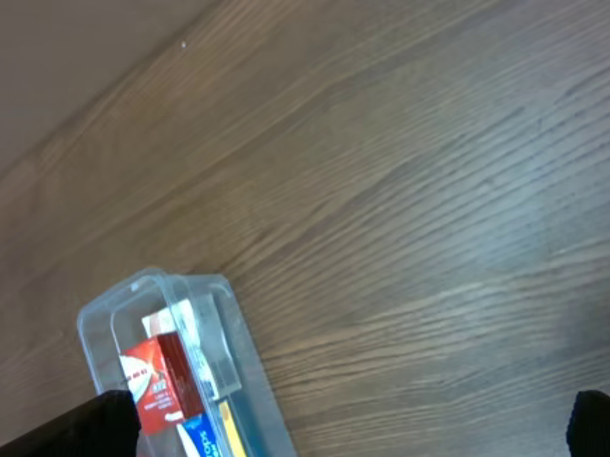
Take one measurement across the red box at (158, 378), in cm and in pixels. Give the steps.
Actual size ≈ 8.7 cm
Edge pixels: (146, 340), (174, 424)
Size in the image = √((174 - 146)² + (424 - 340)²) = 89 px
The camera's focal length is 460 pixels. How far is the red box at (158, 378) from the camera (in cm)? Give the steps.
Depth = focal length × actual size / size in the image = 460 × 8.7 / 89 = 45.0 cm
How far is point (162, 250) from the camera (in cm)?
53.8
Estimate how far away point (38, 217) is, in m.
0.640
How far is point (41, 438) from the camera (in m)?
0.070
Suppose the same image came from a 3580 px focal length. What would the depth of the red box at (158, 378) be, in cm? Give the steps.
Depth = focal length × actual size / size in the image = 3580 × 8.7 / 89 = 350.0 cm
